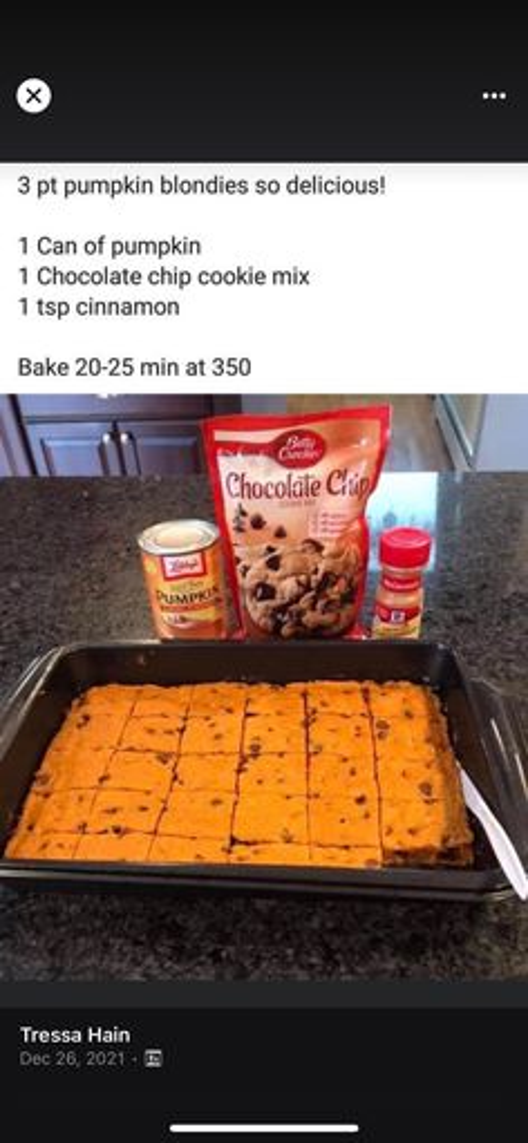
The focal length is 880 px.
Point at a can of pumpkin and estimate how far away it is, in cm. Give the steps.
Position in the image: (184, 580)
Edge pixels: (173, 522), (198, 638)
Apparent size = √((198 - 173)² + (638 - 522)²) = 119 px
Real size ≈ 11.1 cm
Distance from the camera = focal length · real size / apparent size = 880 · 11.1 / 119 = 82.1 cm
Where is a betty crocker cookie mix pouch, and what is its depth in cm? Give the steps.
Position in the image: (296, 515)
Edge pixels: (291, 638), (300, 417)
Apparent size = √((300 - 291)² + (638 - 417)²) = 221 px
Real size ≈ 20.9 cm
Distance from the camera = focal length · real size / apparent size = 880 · 20.9 / 221 = 83.2 cm
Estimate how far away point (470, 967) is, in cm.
62.8
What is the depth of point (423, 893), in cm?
62.9
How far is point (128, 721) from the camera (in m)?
0.825
